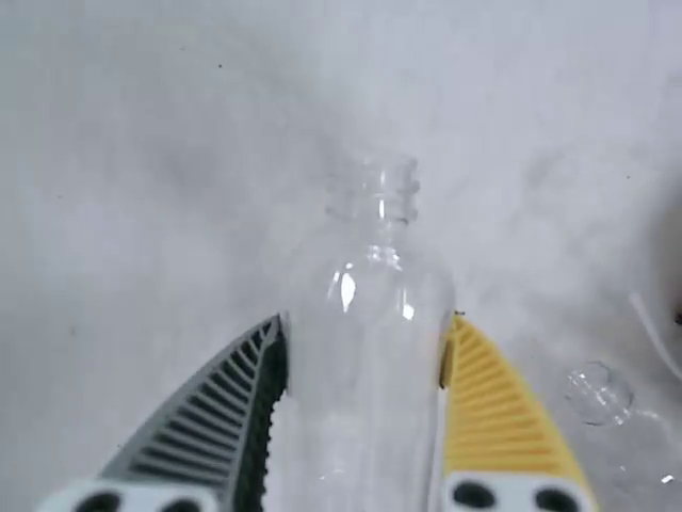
How far off is the spot at 61,42 from whoever took this picture?
a: 30.1 centimetres b: 4.3 centimetres c: 8.3 centimetres d: 15.8 centimetres
Answer: d: 15.8 centimetres
How far off is the spot at 68,34 from whoever took this picture?
a: 95.8 centimetres b: 15.8 centimetres c: 52.5 centimetres d: 28.8 centimetres
Answer: b: 15.8 centimetres
How far off is the spot at 585,192 from whoever took this picture?
a: 9.5 centimetres b: 17.8 centimetres c: 33.4 centimetres d: 5.0 centimetres
Answer: b: 17.8 centimetres
